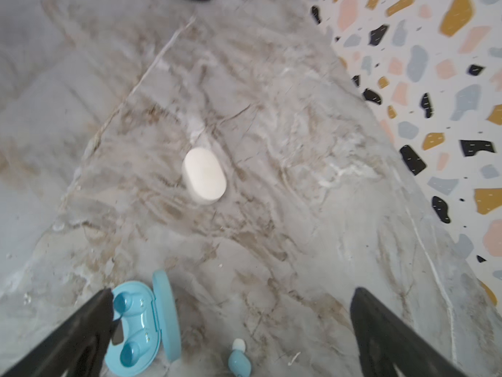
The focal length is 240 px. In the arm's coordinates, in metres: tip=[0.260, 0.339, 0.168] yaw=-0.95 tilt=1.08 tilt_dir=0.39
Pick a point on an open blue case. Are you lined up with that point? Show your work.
Open blue case: pixel (141, 324)
Where the gripper would land if it went straight down: (177, 315)
Offset right in the picture: about -0.022 m
Offset up in the picture: about -0.005 m
Picture right, in the arm's axes = (cos(yaw), sin(yaw)) = (cos(-0.95), sin(-0.95)) = (0.582, -0.813)
Picture up, in the arm's axes = (-sin(yaw), cos(yaw)) = (0.813, 0.582)
Move = offset right * picture right + offset up * picture up = -0.022 * (0.582, -0.813) + (-0.005) * (0.813, 0.582) = (-0.017, 0.015) m
New position = tip + move = (0.260, 0.339) + (-0.017, 0.015) = (0.243, 0.354) m
Length of the move = sqrt((-0.017)^2 + 0.015^2) = 0.023 m
Lined up (within 0.02 m)? 0.023 >= 0.02, so no
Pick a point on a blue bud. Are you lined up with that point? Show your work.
Blue bud: pixel (238, 360)
Where the gripper would land if it went straight down: (177, 315)
Offset right in the picture: about 0.064 m
Offset up in the picture: about -0.029 m
Picture right, in the arm's axes = (cos(yaw), sin(yaw)) = (cos(-0.95), sin(-0.95)) = (0.582, -0.813)
Picture up, in the arm's axes = (-sin(yaw), cos(yaw)) = (0.813, 0.582)
Move = offset right * picture right + offset up * picture up = 0.064 * (0.582, -0.813) + (-0.029) * (0.813, 0.582) = (0.014, -0.069) m
New position = tip + move = (0.260, 0.339) + (0.014, -0.069) = (0.274, 0.270) m
Length of the move = sqrt(0.014^2 + (-0.069)^2) = 0.070 m
Lined up (within 0.02 m)? 0.070 >= 0.02, so no
